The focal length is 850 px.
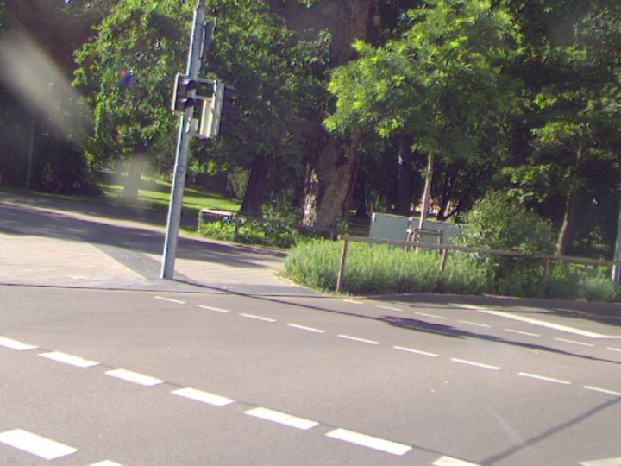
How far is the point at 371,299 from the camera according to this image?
14.5m

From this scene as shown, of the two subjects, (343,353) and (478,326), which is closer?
(343,353)

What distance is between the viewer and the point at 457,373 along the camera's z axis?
8.69 meters

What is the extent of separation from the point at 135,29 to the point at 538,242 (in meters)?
12.3

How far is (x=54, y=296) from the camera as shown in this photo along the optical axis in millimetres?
10426

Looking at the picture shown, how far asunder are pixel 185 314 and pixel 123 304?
82cm

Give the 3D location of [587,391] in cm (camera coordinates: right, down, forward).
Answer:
(269, 148, 871)

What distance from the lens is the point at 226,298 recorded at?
40.5 ft

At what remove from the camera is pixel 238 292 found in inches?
516

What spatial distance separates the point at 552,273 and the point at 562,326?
6072 mm

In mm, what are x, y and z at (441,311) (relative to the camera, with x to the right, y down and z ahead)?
(2096, 1209, 14187)

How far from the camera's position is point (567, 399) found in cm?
806

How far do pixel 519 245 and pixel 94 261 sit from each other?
8607 millimetres

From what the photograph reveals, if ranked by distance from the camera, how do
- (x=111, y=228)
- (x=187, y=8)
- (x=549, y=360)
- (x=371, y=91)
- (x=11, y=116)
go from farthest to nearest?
1. (x=11, y=116)
2. (x=187, y=8)
3. (x=111, y=228)
4. (x=371, y=91)
5. (x=549, y=360)

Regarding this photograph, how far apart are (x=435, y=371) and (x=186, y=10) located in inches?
725

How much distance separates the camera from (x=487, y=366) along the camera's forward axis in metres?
9.38

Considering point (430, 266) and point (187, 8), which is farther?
point (187, 8)

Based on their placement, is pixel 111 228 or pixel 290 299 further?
pixel 111 228

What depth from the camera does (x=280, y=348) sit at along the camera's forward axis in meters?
8.86

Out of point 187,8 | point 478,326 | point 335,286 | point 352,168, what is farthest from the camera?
point 352,168

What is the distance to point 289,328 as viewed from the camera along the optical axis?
33.4 feet

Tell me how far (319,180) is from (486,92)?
10.7 metres

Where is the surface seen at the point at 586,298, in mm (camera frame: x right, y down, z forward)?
(5791, 1311, 18728)
